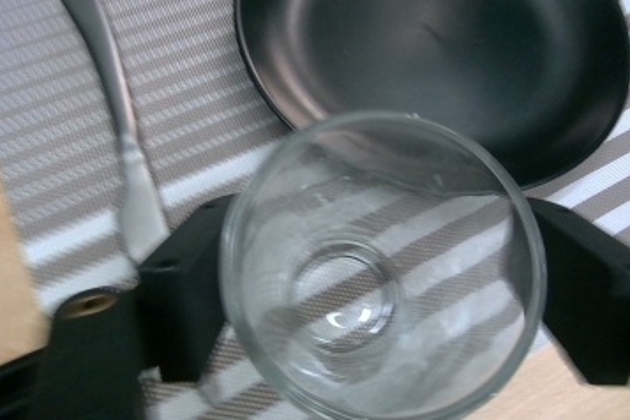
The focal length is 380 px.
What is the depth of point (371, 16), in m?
0.216
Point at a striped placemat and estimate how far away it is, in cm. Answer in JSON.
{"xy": [48, 129], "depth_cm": 18.9}
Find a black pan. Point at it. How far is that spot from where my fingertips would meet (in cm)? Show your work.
Where the fingertips would meet: at (376, 233), depth ≈ 11.4 cm
Black pan: at (445, 76), depth ≈ 21.1 cm
Ahead = object depth - fingertip depth = 21.1 - 11.4 = 9.7 cm
Right of the fingertips ≈ 4.6 cm
Down from the fingertips ≈ -8.0 cm
Distance = sqrt(ahead^2 + right^2 + down^2) = sqrt(9.7^2 + 4.6^2 + (-8.0)^2) = 13.4 cm
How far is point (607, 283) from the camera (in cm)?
7.0
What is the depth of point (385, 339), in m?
0.161
